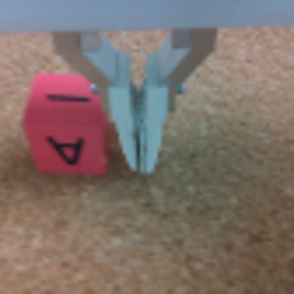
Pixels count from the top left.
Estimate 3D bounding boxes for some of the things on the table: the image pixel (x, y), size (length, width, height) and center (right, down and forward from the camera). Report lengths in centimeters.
1. red block: [64, 124], [3.7, 3.5, 3.7], [-3.7, -1.0, 18.5] cm

